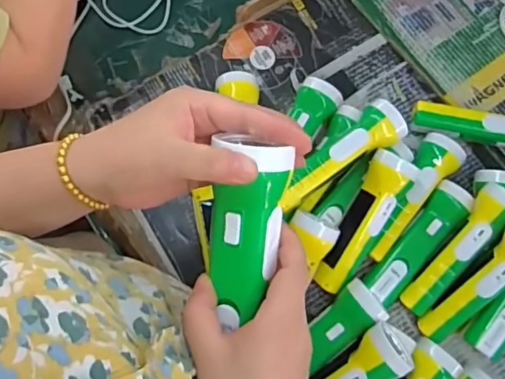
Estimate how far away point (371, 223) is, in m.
0.580
